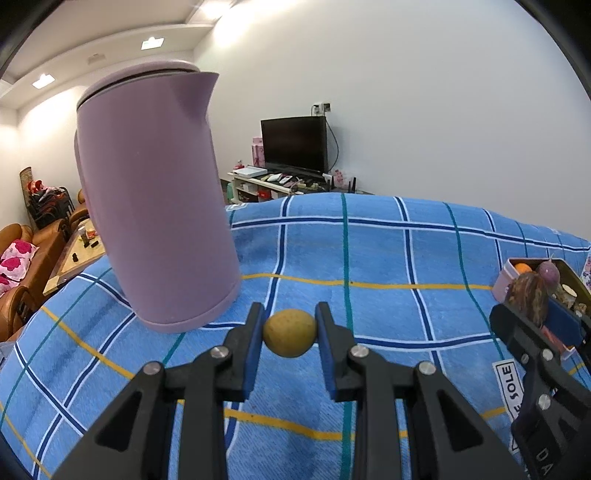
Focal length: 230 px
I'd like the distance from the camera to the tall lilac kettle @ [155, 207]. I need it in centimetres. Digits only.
14.0

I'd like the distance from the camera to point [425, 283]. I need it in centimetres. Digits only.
22.1

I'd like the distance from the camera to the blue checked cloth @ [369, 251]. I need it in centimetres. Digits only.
25.0

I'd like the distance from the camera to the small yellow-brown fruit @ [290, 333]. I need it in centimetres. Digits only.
10.0

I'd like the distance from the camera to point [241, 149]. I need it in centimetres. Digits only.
260.2

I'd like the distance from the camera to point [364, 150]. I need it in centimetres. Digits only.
139.4

